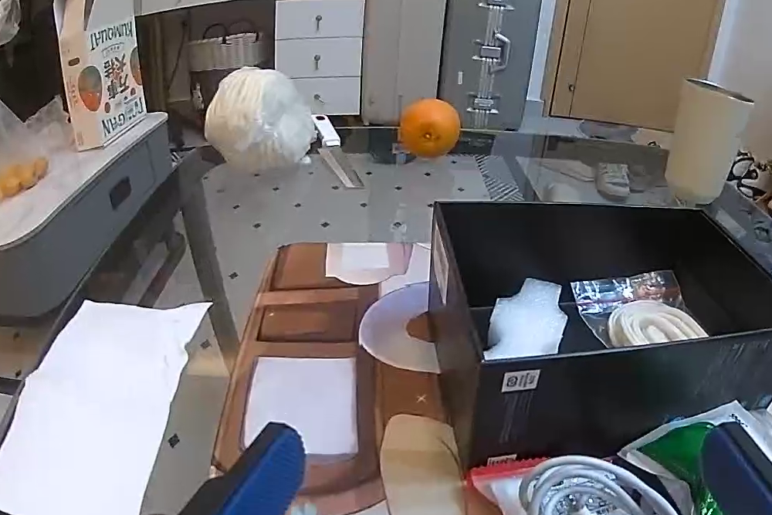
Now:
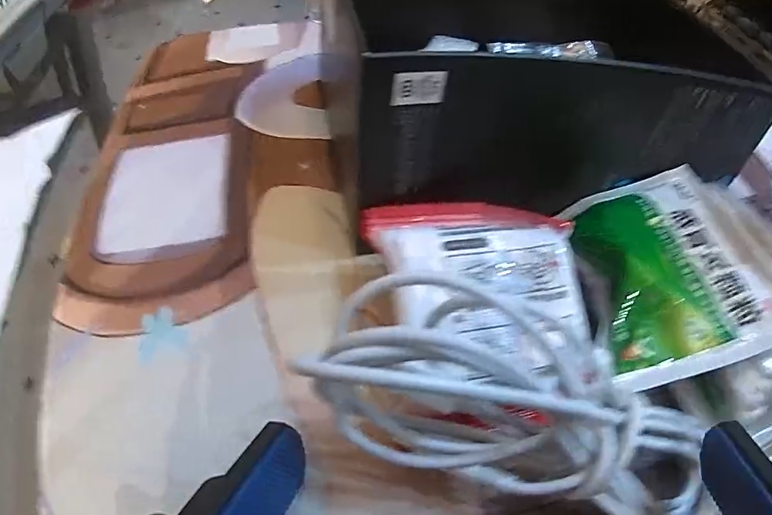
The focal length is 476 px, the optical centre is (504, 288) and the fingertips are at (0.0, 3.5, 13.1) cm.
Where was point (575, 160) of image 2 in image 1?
[642, 405]
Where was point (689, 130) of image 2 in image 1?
[735, 372]
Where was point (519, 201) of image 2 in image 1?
[598, 439]
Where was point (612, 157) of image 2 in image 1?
[672, 399]
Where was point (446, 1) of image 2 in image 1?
[534, 248]
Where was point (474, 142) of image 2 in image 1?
[560, 408]
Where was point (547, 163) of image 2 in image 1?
[620, 408]
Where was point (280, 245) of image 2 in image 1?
[404, 467]
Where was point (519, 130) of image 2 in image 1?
[595, 397]
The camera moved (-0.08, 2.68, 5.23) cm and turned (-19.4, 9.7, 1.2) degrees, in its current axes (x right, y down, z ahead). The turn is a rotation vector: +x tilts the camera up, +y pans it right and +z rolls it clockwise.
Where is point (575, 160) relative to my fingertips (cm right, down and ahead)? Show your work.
Match in image 1: (642, 405)
Lens distortion: too large to triangulate
Estimated depth ≈ 15.9 cm
Right of the camera = (x − centre x) × depth ÷ focal length = (575 − 504) × 15.9 ÷ 476 = 2.4 cm
Down from the camera = (y − centre y) × depth ÷ focal length = (160 − 288) × 15.9 ÷ 476 = -4.3 cm
Offset = (right, down, depth) − fingertips = (2.4, -4.3, 15.9) − (0.0, 3.5, 13.1) = (2.4, -7.8, 2.8) cm
Would the fingertips close on that exact spot? no
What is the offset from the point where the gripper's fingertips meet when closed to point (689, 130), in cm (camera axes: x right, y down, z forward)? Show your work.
Match in image 1: (735, 372)
Lens distortion: too large to triangulate
Estimated depth ≈ 16.7 cm
Right of the camera ≈ 7.2 cm
Down from the camera ≈ -6.1 cm
Offset = (right, down, depth) − fingertips = (7.2, -6.1, 16.7) − (0.0, 3.5, 13.1) = (7.2, -9.6, 3.6) cm
Would the fingertips close on that exact spot? no
